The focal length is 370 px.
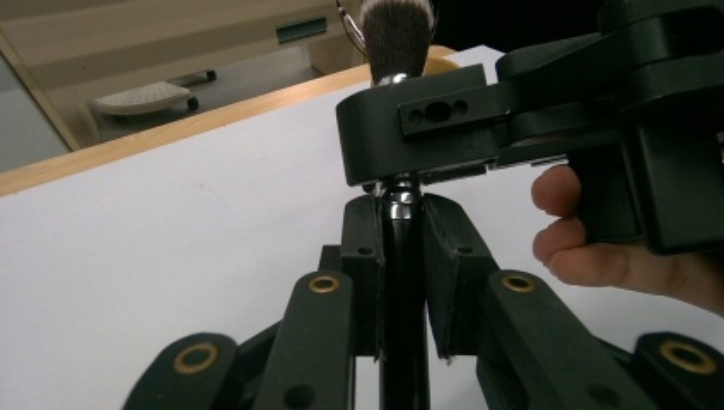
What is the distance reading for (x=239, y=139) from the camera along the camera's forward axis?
0.40m

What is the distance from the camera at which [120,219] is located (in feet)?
1.02

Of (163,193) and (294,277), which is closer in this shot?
(294,277)

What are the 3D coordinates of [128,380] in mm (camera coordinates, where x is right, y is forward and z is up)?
(-131, 207, -100)

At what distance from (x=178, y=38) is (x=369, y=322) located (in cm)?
143.5

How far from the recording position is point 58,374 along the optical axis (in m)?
0.21

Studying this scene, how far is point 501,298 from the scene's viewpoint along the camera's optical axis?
0.207 feet

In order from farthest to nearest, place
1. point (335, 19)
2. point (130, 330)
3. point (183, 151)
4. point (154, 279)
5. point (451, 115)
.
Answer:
point (335, 19)
point (183, 151)
point (154, 279)
point (130, 330)
point (451, 115)

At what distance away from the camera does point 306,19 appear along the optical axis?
1.40m

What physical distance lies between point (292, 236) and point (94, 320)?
13.9cm

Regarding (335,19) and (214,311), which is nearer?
(214,311)

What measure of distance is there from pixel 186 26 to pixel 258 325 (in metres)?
1.31

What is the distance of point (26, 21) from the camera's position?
102.7cm

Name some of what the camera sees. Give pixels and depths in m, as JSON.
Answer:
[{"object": "handle", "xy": [402, 281], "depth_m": 0.086}]

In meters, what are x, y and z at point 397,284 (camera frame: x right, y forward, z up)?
(0.008, 0.086, -0.019)

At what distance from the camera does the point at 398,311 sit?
8.5 cm

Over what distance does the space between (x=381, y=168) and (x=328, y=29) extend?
154.7cm

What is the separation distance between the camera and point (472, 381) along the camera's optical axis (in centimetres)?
19.5
